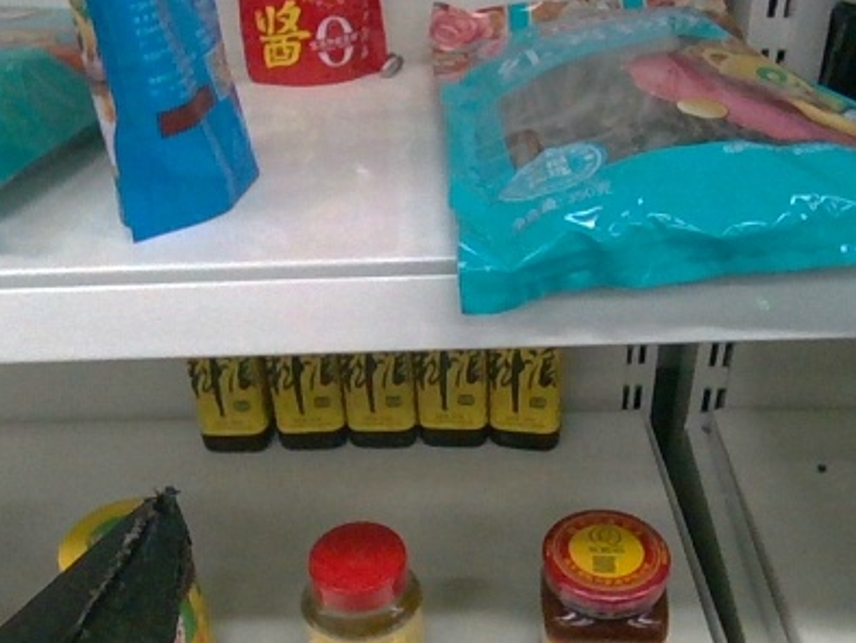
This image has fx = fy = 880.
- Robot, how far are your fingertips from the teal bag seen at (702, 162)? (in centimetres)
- 24.6cm
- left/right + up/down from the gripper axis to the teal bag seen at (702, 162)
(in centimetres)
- right 8.2cm; down 3.6cm
